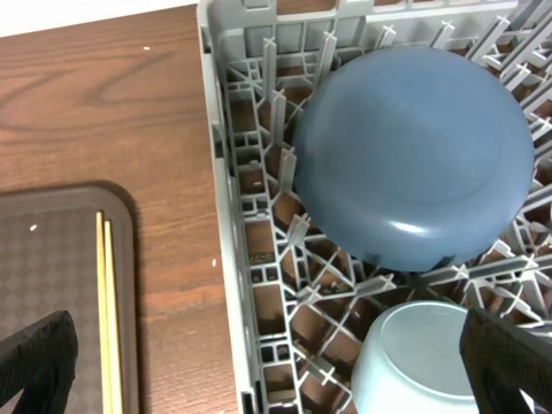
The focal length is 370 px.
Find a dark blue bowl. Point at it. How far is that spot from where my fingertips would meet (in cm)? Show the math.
Where the fingertips would meet: pixel (270, 342), depth ≈ 9.5 cm
Dark blue bowl: pixel (414, 143), depth ≈ 28.0 cm
Forward = object depth − fingertip depth = 28.0 − 9.5 = 18.5 cm
Right of the fingertips ≈ 10.8 cm
Down from the fingertips ≈ -8.2 cm
Distance = √(forward² + right² + down²) = √(18.5² + 10.8² + (-8.2)²) = 22.9 cm
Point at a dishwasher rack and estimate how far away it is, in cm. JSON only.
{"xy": [309, 297], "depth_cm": 32.8}
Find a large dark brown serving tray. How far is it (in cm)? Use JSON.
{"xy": [2, 248], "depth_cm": 35.1}
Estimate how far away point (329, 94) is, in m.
0.304
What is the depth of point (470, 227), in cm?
26.8
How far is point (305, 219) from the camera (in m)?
0.339
